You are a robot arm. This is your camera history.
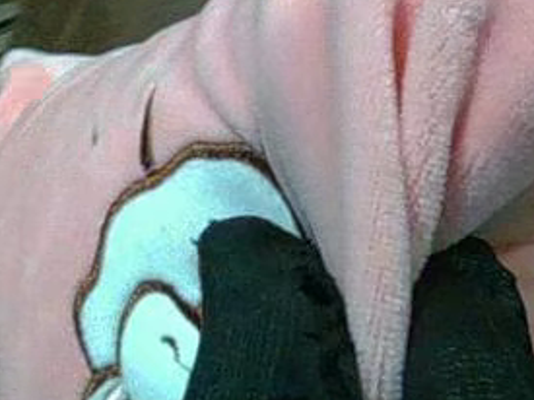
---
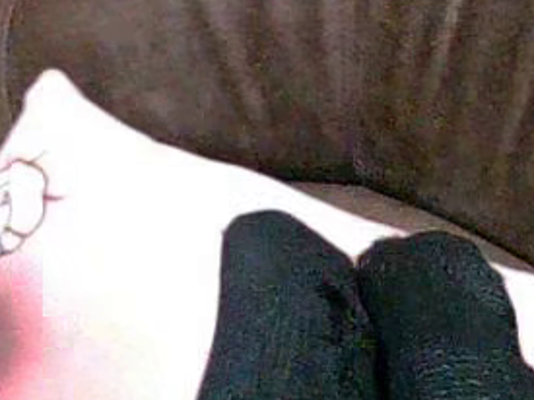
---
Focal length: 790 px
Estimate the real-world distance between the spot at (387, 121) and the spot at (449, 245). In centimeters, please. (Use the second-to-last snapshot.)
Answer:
1.7
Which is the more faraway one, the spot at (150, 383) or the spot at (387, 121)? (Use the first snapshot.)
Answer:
spot at (150, 383)
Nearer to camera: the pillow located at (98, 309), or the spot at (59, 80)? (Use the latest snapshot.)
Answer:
pillow located at (98, 309)
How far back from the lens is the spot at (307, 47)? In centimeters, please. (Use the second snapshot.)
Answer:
62.8
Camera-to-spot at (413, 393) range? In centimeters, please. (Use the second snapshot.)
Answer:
6.5
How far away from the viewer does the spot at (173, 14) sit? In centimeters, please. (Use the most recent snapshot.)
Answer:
60.7
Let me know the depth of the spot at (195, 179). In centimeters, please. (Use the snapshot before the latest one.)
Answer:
12.4
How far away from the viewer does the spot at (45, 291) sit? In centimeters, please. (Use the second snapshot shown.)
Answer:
41.5
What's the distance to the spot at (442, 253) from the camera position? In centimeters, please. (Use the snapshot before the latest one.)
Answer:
8.0
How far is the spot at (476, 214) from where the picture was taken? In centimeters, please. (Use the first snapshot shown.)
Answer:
7.8
